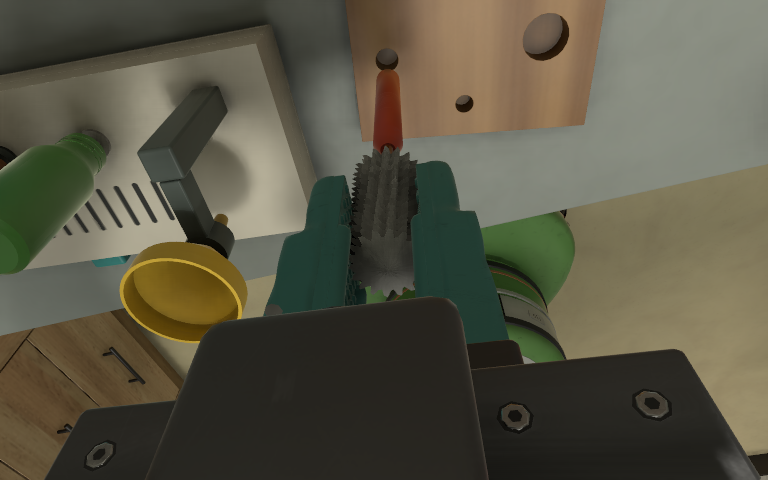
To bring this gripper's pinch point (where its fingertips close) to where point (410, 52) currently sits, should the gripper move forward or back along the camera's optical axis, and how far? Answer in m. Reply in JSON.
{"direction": "forward", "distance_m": 0.120}

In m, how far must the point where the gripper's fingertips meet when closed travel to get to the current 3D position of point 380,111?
0.067

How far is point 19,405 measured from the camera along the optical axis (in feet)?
3.703

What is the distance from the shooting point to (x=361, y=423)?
4.4 cm

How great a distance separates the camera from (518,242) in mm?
1063

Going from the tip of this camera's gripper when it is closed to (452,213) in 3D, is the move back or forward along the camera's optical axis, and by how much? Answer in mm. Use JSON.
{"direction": "back", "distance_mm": 35}

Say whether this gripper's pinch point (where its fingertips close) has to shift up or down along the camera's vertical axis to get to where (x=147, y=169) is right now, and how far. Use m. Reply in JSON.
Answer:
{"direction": "up", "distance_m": 0.020}

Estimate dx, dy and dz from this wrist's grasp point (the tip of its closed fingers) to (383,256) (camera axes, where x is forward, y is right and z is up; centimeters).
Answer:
(-2.6, -0.1, -1.6)

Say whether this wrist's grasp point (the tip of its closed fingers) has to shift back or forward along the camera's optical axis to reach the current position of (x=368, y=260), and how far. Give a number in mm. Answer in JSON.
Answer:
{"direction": "back", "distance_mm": 25}

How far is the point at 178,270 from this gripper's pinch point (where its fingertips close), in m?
0.130

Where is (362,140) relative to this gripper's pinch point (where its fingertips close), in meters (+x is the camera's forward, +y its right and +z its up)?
(0.153, -0.015, 0.053)

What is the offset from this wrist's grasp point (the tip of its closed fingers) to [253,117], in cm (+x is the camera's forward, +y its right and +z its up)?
(11.8, -7.5, 5.8)

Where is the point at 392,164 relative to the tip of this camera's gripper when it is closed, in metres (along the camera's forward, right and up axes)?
(0.002, 0.002, 0.014)

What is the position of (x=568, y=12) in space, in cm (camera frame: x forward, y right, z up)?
(26.5, 10.1, 12.4)

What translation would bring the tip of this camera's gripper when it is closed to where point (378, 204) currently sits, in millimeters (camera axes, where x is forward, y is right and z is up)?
(-17, -3, -1)

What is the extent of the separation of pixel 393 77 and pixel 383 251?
13.8cm

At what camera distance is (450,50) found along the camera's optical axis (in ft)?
0.910

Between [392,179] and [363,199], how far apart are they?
11 millimetres

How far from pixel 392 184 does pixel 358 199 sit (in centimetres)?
1.3

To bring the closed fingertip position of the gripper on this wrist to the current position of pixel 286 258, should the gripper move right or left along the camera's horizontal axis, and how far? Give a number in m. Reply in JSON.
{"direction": "left", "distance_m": 0.025}
